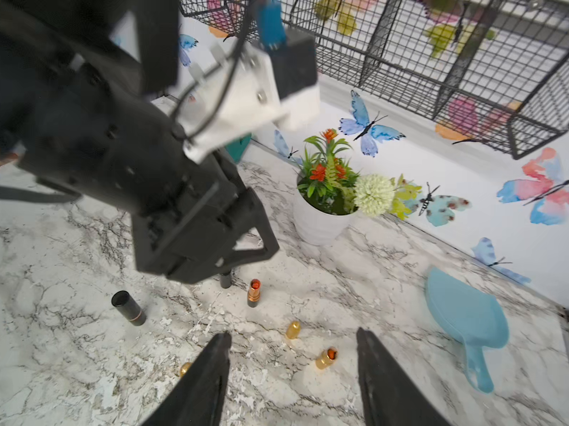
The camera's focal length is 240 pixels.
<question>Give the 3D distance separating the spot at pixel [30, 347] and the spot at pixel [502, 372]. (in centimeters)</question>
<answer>About 70.3 cm.</answer>
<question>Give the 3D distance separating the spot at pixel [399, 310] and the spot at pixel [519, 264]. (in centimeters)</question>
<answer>About 32.1 cm.</answer>
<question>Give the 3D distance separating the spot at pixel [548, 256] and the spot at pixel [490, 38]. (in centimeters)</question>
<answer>About 41.9 cm.</answer>
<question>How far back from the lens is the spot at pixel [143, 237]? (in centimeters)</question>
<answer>Around 12.9 cm.</answer>
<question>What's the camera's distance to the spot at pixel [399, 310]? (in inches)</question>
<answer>Estimated at 17.0 in.</answer>
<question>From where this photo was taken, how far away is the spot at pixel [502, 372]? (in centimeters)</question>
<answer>The depth is 39.4 cm.</answer>
